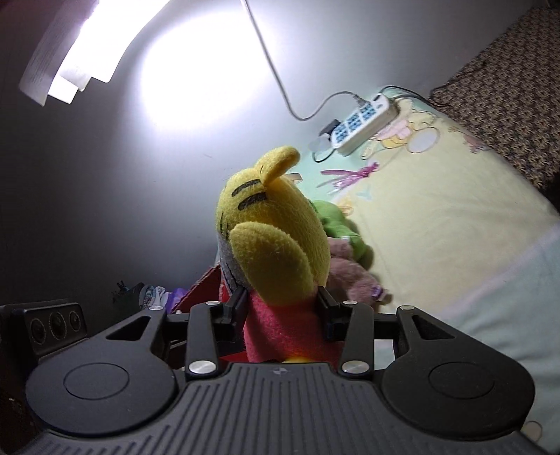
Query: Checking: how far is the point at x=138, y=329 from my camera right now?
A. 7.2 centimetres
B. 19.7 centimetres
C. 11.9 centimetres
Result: A
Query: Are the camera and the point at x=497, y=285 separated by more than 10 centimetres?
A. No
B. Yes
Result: B
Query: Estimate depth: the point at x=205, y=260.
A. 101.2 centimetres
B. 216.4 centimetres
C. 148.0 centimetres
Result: A
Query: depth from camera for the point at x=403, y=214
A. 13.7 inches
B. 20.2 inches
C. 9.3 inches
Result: A
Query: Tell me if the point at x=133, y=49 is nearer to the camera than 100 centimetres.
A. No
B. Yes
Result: B
